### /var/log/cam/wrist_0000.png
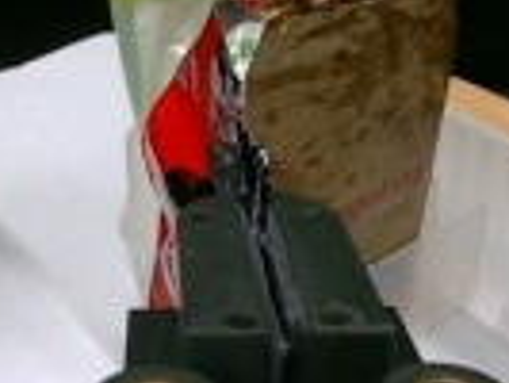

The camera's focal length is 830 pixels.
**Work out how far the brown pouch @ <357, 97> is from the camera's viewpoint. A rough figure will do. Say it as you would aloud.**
Twenty-eight centimetres

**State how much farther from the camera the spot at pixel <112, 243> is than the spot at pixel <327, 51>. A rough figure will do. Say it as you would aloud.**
Nineteen centimetres

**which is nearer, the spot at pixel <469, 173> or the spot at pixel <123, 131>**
The spot at pixel <469, 173>

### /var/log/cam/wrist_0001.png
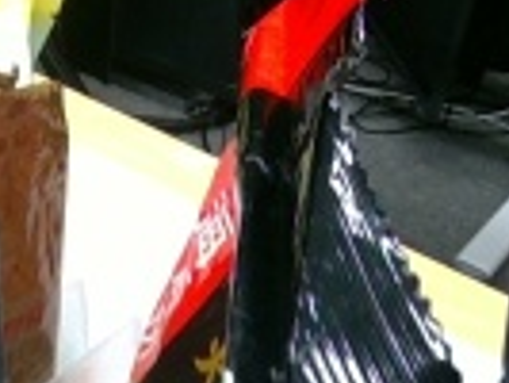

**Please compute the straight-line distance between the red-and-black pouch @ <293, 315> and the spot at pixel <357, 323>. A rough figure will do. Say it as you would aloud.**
Two centimetres

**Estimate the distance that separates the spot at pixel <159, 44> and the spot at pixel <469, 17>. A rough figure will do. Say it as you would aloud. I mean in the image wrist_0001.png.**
Sixty-three centimetres

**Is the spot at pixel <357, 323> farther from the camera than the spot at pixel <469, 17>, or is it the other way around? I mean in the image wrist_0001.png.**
The spot at pixel <469, 17>

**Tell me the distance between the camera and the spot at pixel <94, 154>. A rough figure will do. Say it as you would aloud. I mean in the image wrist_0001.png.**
Forty-nine centimetres

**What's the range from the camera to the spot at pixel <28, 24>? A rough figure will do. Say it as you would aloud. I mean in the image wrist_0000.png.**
One hundred thirty-five centimetres

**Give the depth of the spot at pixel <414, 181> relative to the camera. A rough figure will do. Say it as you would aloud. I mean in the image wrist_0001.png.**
One hundred seventy-three centimetres

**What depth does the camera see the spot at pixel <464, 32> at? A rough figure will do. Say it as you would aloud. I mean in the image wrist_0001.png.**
One hundred seventy centimetres

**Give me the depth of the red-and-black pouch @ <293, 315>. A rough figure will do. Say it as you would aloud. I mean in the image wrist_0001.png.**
Nine centimetres

